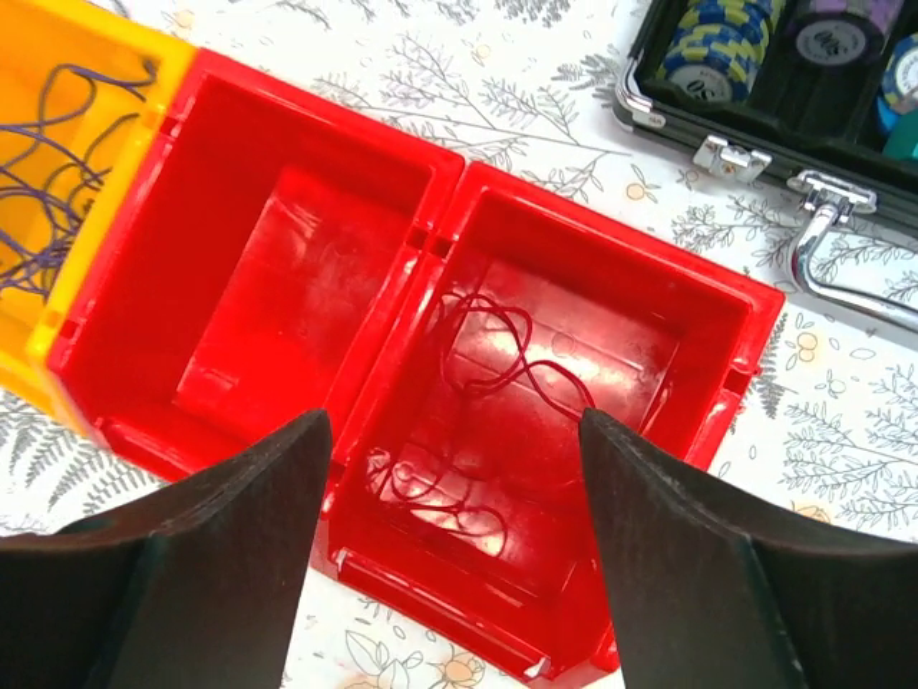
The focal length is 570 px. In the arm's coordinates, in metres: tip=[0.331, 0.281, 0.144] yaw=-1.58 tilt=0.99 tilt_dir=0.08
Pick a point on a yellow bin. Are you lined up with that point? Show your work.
Yellow bin: at (46, 35)
Going straight down, the gripper lands at: (492, 419)
Error right in the picture ≈ -0.195 m
Error up in the picture ≈ 0.169 m
Picture right, in the arm's axes = (cos(yaw), sin(yaw)) = (cos(-1.58), sin(-1.58)) = (-0.009, -1.000)
Picture up, in the arm's axes = (-sin(yaw), cos(yaw)) = (1.000, -0.009)
Move = error right × picture right + error up × picture up = -0.195 × (-0.009, -1.000) + 0.169 × (1.000, -0.009) = (0.171, 0.193) m
Goal = tip + move = (0.331, 0.281) + (0.171, 0.193) = (0.502, 0.474) m
Length of the move = √(0.171² + 0.193²) = 0.258 m
Lined up (within 0.02 m)? 0.258 ≥ 0.02, so no
